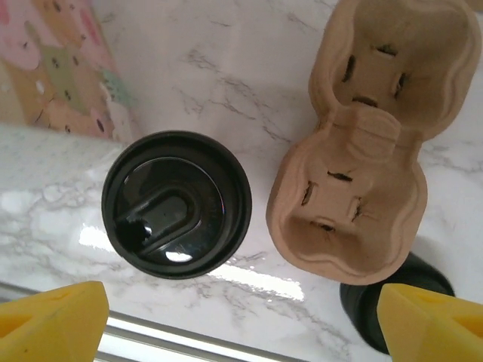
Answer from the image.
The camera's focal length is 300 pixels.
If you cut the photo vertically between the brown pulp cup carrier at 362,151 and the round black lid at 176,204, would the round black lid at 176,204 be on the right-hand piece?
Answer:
no
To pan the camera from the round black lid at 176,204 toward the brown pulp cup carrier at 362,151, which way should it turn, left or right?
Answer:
right
